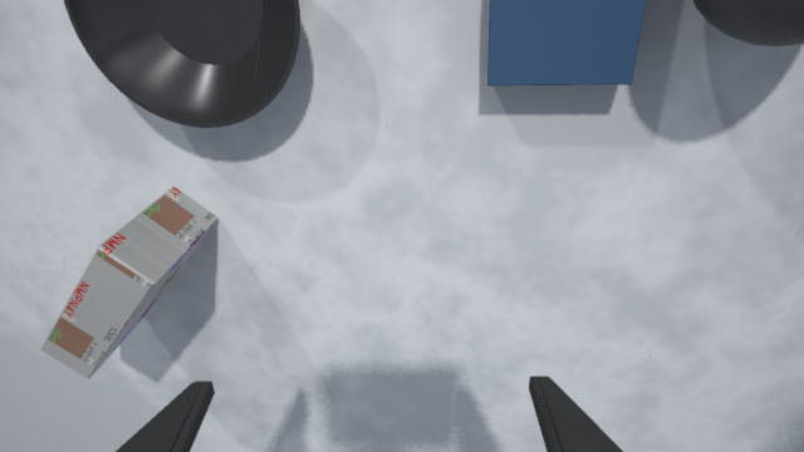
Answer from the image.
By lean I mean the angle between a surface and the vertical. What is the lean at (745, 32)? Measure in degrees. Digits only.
21
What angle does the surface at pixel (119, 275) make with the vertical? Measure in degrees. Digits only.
90
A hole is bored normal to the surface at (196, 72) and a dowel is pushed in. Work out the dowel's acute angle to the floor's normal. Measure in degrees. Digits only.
40
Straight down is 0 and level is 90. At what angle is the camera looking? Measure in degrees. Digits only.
31
